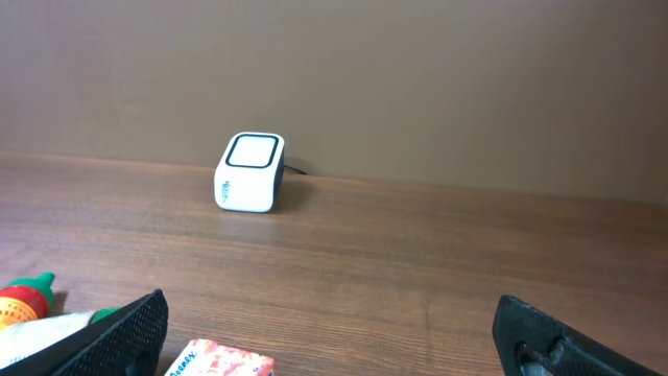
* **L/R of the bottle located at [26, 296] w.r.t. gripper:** left
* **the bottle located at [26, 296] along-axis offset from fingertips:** 0.15 meters
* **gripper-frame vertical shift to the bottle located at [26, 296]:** down: 0.14 meters
